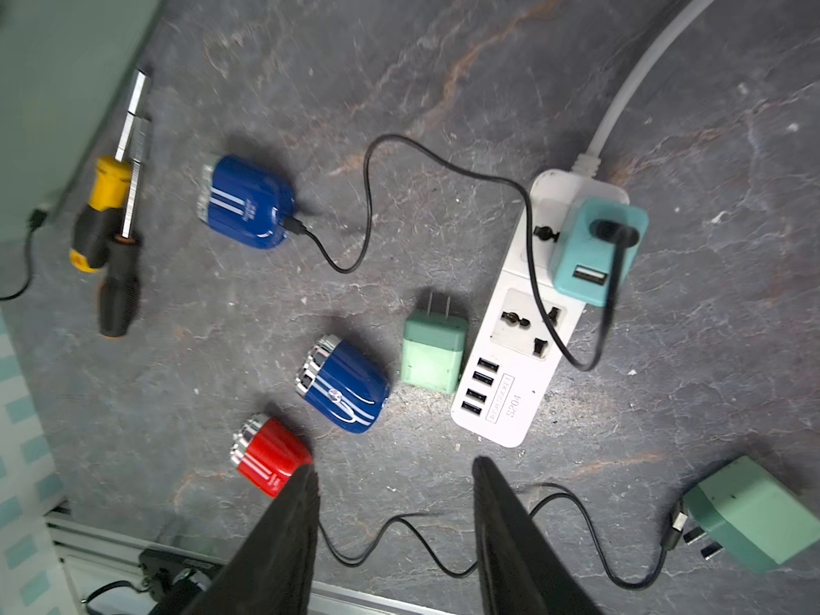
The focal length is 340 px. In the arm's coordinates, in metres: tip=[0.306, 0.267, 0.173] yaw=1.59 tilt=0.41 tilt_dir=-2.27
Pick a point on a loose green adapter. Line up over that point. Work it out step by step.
Loose green adapter: pixel (432, 346)
Spot straight below the gripper: (461, 339)
Offset right in the picture ≈ -0.018 m
Offset up in the picture ≈ -0.007 m
Picture right, in the arm's axes = (cos(yaw), sin(yaw)) = (cos(1.59), sin(1.59)) = (-0.019, 1.000)
Picture up, in the arm's axes = (-sin(yaw), cos(yaw)) = (-1.000, -0.019)
Move = offset right · picture right + offset up · picture up = -0.018 · (-0.019, 1.000) + (-0.007) · (-1.000, -0.019) = (0.007, -0.018) m
Goal = tip + move = (0.306, 0.267) + (0.007, -0.018) = (0.313, 0.249) m
Length of the move = √(0.007² + (-0.018)²) = 0.019 m
Lined up already (within 0.02 m)? 0.019 < 0.02, so yes
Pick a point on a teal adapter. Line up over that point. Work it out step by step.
Teal adapter: pixel (600, 250)
Spot straight below the gripper: (461, 339)
Offset right in the picture ≈ 0.063 m
Offset up in the picture ≈ 0.059 m
Picture right, in the arm's axes = (cos(yaw), sin(yaw)) = (cos(1.59), sin(1.59)) = (-0.019, 1.000)
Picture up, in the arm's axes = (-sin(yaw), cos(yaw)) = (-1.000, -0.019)
Move = offset right · picture right + offset up · picture up = 0.063 · (-0.019, 1.000) + 0.059 · (-1.000, -0.019) = (-0.060, 0.062) m
Goal = tip + move = (0.306, 0.267) + (-0.060, 0.062) = (0.246, 0.329) m
Length of the move = √((-0.060)² + 0.062²) = 0.086 m
Lined up already (within 0.02 m)? 0.086 ≥ 0.02, so no
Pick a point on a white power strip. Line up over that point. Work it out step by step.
White power strip: pixel (521, 341)
Spot straight below the gripper: (461, 339)
Offset right in the picture ≈ 0.037 m
Offset up in the picture ≈ 0.003 m
Picture right, in the arm's axes = (cos(yaw), sin(yaw)) = (cos(1.59), sin(1.59)) = (-0.019, 1.000)
Picture up, in the arm's axes = (-sin(yaw), cos(yaw)) = (-1.000, -0.019)
Move = offset right · picture right + offset up · picture up = 0.037 · (-0.019, 1.000) + 0.003 · (-1.000, -0.019) = (-0.004, 0.037) m
Goal = tip + move = (0.306, 0.267) + (-0.004, 0.037) = (0.302, 0.304) m
Length of the move = √((-0.004)² + 0.037²) = 0.037 m
Lined up already (within 0.02 m)? 0.037 ≥ 0.02, so no
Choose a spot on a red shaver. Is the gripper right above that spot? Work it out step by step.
Red shaver: pixel (270, 455)
Spot straight below the gripper: (461, 339)
Offset right in the picture ≈ -0.158 m
Offset up in the picture ≈ -0.116 m
Picture right, in the arm's axes = (cos(yaw), sin(yaw)) = (cos(1.59), sin(1.59)) = (-0.019, 1.000)
Picture up, in the arm's axes = (-sin(yaw), cos(yaw)) = (-1.000, -0.019)
Move = offset right · picture right + offset up · picture up = -0.158 · (-0.019, 1.000) + (-0.116) · (-1.000, -0.019) = (0.119, -0.156) m
Goal = tip + move = (0.306, 0.267) + (0.119, -0.156) = (0.425, 0.111) m
Length of the move = √(0.119² + (-0.156)²) = 0.196 m
Lined up (within 0.02 m)? 0.196 ≥ 0.02, so no
